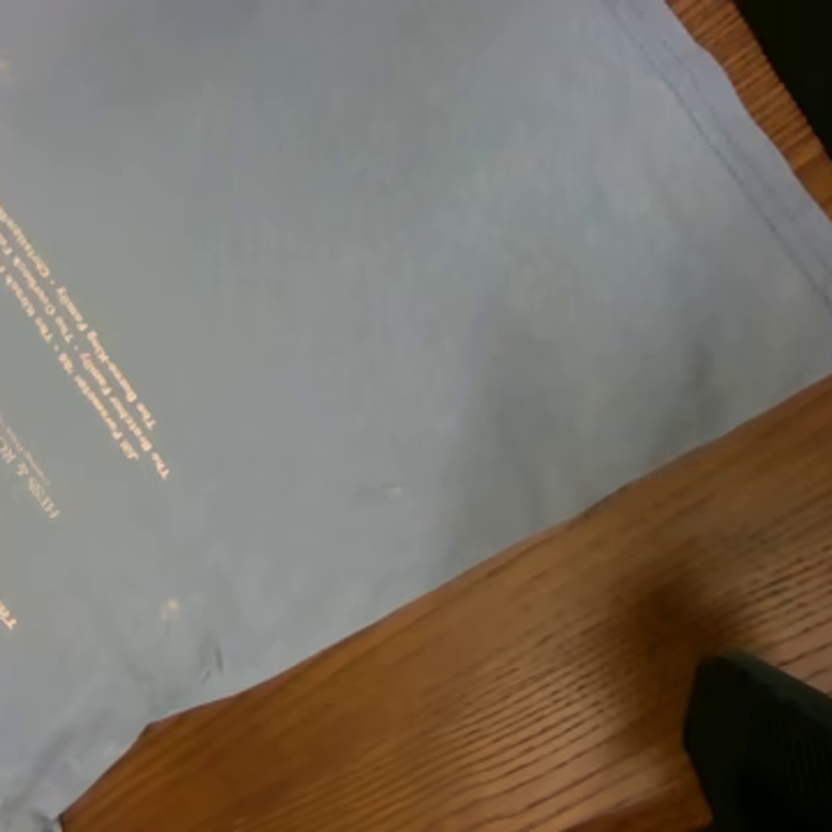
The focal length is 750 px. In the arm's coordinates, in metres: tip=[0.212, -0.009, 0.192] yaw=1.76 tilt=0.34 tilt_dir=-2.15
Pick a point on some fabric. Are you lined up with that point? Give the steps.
Fabric: pixel (162, 310)
Going straight down, the gripper lands at: (471, 405)
Offset right in the image: about -0.129 m
Offset up in the image: about 0.033 m
Image right, in the arm's axes = (cos(yaw), sin(yaw)) = (cos(1.76), sin(1.76)) = (-0.188, 0.982)
Image up, in the arm's axes = (-sin(yaw), cos(yaw)) = (-0.982, -0.188)
Move = offset right * image right + offset up * image up = -0.129 * (-0.188, 0.982) + 0.033 * (-0.982, -0.188) = (-0.008, -0.133) m
Goal = tip + move = (0.212, -0.009) + (-0.008, -0.133) = (0.204, -0.142) m
Length of the move = sqrt((-0.008)^2 + (-0.133)^2) = 0.133 m
Lined up (within 0.02 m)? 0.133 >= 0.02, so no
